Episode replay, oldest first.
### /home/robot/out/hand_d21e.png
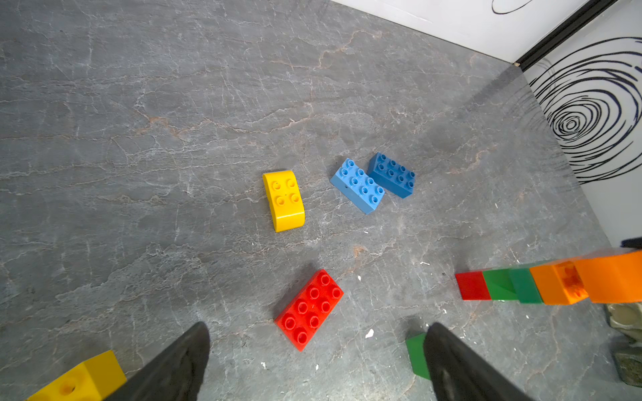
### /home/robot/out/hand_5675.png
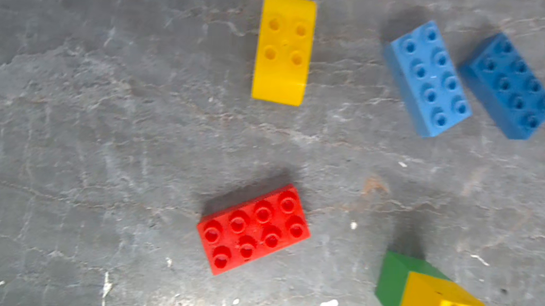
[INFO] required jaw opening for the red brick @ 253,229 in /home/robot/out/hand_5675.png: 33 millimetres
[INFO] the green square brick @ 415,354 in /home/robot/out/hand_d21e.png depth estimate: 239 millimetres
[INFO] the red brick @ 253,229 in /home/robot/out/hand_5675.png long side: 63 millimetres
